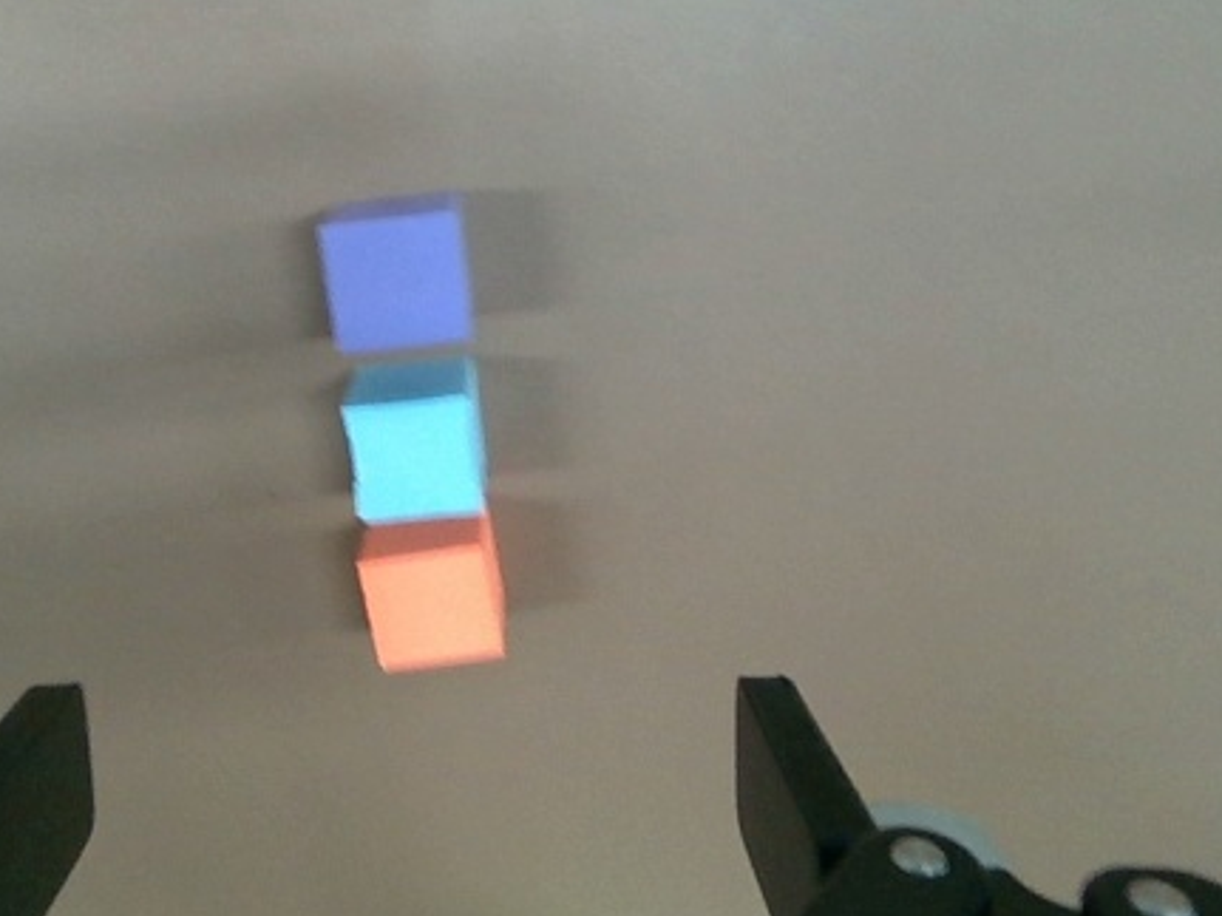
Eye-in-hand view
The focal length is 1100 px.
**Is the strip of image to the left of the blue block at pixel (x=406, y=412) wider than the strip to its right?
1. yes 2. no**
2. no

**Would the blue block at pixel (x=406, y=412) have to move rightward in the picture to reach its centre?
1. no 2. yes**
2. yes

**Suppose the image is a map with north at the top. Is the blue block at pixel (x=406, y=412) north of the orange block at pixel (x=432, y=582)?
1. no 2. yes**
2. yes

